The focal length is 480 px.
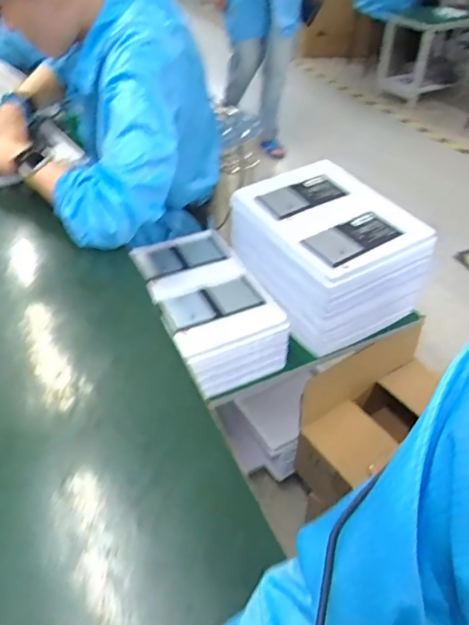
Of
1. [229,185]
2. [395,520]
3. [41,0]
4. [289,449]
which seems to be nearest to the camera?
[395,520]

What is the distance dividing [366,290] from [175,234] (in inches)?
16.94

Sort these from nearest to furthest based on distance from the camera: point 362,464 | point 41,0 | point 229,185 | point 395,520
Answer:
1. point 395,520
2. point 41,0
3. point 362,464
4. point 229,185

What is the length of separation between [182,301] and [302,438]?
383mm

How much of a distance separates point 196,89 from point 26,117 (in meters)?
0.38

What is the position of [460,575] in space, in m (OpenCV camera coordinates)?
(0.116, 0.135, 0.250)

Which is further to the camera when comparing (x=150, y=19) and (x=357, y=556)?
(x=150, y=19)

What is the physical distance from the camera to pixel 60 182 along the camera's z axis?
78.2 centimetres

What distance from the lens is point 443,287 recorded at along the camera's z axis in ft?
5.87

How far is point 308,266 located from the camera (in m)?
0.83

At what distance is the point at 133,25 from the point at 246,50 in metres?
1.91

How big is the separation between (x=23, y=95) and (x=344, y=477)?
1.05m

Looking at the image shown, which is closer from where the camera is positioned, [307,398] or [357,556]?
[357,556]

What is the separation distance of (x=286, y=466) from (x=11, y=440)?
2.370 feet

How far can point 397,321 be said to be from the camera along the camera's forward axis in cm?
101.1

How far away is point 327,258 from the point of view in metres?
0.85

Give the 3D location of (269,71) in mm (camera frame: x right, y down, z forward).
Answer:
(187, -1283, 2558)

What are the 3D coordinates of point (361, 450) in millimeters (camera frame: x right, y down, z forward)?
(248, 271, 951)

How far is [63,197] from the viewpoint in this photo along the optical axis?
0.77 metres

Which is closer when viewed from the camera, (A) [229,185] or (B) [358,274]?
(B) [358,274]

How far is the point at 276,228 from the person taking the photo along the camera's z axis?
2.959 feet

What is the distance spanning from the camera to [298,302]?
885 mm

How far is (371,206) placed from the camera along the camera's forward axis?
0.93 metres
